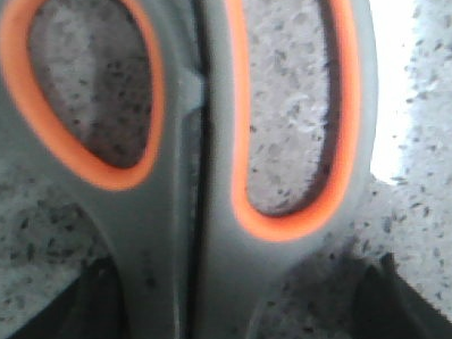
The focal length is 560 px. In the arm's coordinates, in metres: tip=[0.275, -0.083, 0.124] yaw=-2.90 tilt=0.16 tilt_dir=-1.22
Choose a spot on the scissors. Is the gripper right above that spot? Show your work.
Scissors: at (197, 272)
Where the gripper would land: (243, 301)
Offset right in the picture ≈ -0.010 m
Offset up in the picture ≈ 0.006 m
Picture right, in the arm's axes = (cos(yaw), sin(yaw)) = (cos(-2.90), sin(-2.90)) = (-0.971, -0.239)
Picture up, in the arm's axes = (-sin(yaw), cos(yaw)) = (0.239, -0.971)
Move = offset right × picture right + offset up × picture up = -0.010 × (-0.971, -0.239) + 0.006 × (0.239, -0.971) = (0.011, -0.003) m
Goal = tip + move = (0.275, -0.083) + (0.011, -0.003) = (0.286, -0.086) m
Length of the move = √(0.011² + (-0.003)²) = 0.011 m
Lined up (within 0.02 m)? 0.011 < 0.02, so yes
